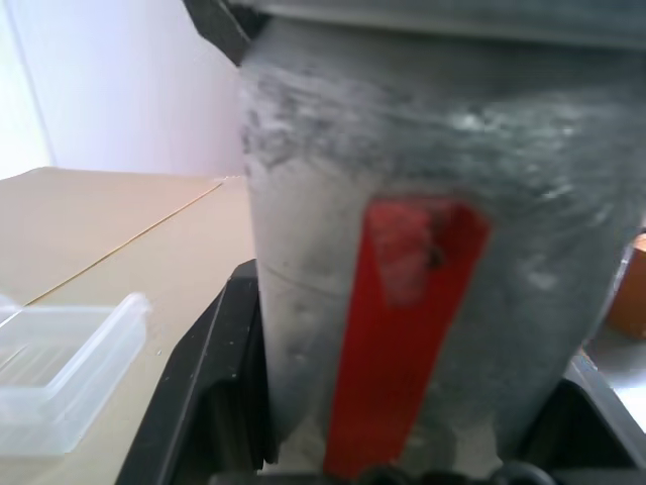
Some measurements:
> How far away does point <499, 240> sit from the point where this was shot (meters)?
Roughly 0.053 m.
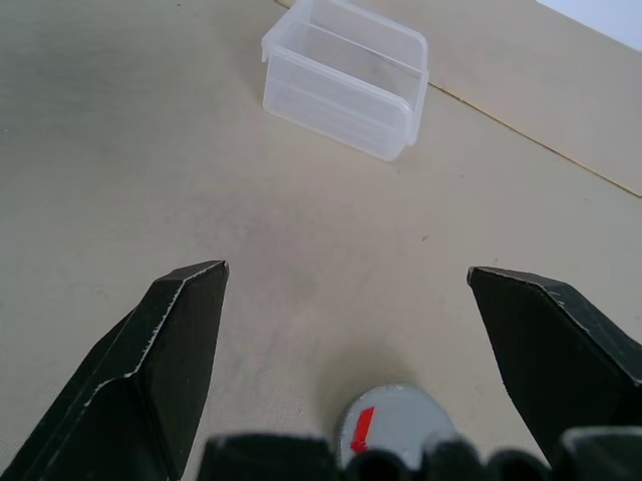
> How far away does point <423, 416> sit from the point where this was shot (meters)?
Roughly 0.167 m.
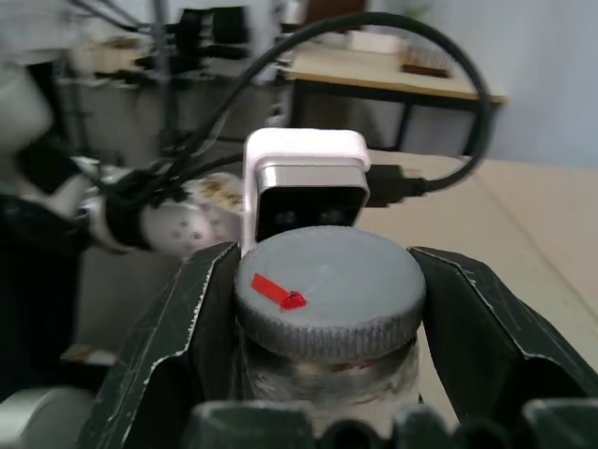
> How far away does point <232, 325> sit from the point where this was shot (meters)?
Roughly 0.084 m.
